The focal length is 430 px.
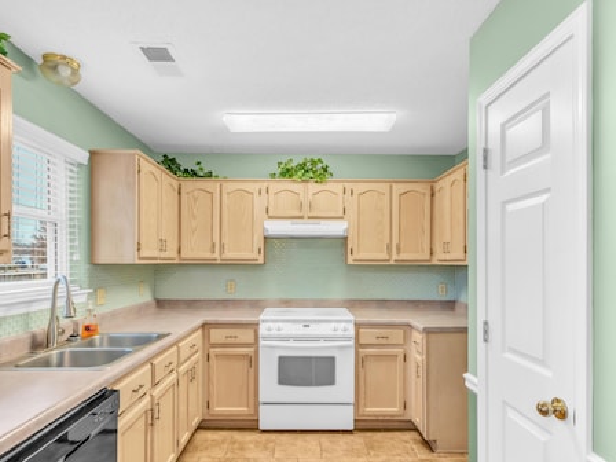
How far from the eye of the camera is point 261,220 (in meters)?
3.86

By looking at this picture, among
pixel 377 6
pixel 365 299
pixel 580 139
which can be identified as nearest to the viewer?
pixel 580 139

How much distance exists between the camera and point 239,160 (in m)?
4.22

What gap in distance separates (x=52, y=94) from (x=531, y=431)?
2815 millimetres

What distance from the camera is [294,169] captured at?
151 inches

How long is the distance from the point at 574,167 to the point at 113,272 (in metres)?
2.97

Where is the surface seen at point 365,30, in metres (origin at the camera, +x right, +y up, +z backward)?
(0.26, 0.92, -2.03)

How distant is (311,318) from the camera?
3454 millimetres

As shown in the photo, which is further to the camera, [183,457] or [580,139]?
[183,457]

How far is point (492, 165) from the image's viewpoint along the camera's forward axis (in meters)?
1.78

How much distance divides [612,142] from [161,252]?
9.80ft

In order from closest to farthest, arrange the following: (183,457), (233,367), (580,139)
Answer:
(580,139) < (183,457) < (233,367)

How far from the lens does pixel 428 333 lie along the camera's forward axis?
3.12 meters

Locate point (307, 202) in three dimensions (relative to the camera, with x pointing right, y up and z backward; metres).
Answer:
(-0.01, 0.25, -3.86)

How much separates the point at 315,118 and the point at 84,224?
176 centimetres

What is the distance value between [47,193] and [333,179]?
2299mm

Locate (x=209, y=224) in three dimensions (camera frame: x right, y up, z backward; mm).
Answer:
(-880, 51, -3828)

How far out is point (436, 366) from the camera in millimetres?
3088

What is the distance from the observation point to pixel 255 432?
131 inches

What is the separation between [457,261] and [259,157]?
6.83 ft

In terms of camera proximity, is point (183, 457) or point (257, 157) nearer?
point (183, 457)

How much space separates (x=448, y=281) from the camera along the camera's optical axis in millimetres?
4160

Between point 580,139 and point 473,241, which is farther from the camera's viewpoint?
point 473,241
